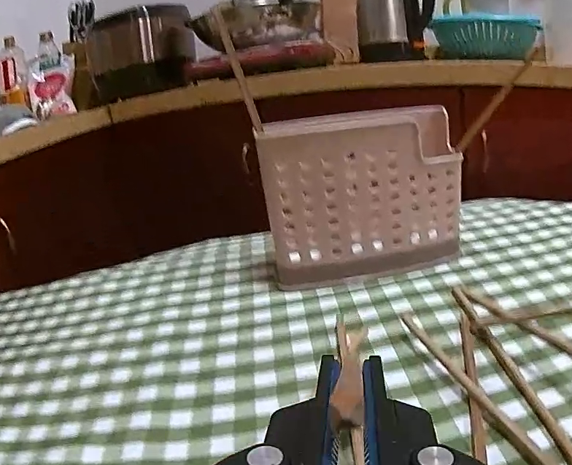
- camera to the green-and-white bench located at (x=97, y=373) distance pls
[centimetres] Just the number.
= 32.7
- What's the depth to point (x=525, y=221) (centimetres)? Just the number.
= 48.4
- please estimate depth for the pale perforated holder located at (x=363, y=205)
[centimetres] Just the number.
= 38.4
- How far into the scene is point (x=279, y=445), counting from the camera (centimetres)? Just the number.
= 8.1
